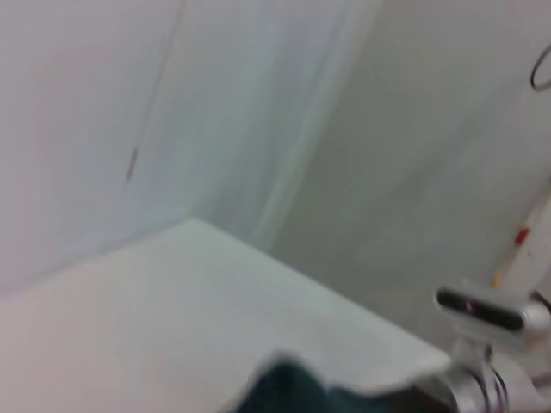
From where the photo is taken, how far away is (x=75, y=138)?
1.695 ft

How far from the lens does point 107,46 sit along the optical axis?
0.496 meters

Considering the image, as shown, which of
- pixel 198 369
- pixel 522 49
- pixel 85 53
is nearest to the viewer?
pixel 85 53

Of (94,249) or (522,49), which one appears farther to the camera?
(522,49)

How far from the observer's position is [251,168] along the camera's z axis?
3.599 feet

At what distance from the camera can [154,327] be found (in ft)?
2.087

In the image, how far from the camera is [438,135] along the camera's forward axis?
1633mm

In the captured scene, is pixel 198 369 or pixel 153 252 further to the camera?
pixel 153 252

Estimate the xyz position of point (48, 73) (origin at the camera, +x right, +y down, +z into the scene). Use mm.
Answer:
(-186, -114, 445)

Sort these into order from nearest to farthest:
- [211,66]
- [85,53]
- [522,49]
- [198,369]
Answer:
[85,53] → [198,369] → [211,66] → [522,49]

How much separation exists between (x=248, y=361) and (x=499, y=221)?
123.9 cm

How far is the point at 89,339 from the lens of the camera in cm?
56.9

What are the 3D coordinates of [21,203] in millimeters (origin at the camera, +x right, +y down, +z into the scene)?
(-229, -5, 490)

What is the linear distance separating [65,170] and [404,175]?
1330 millimetres

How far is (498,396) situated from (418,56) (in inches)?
53.09

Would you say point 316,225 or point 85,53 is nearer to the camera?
point 85,53

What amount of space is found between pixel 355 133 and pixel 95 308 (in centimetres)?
124.6

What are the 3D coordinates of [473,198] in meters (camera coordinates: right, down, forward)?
(0.633, -0.033, 1.642)

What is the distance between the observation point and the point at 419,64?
5.268 ft

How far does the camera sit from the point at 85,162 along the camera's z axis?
1.807 ft

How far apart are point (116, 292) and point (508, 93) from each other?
132.9cm

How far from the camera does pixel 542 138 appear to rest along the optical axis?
5.087 ft

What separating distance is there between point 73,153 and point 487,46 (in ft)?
4.508
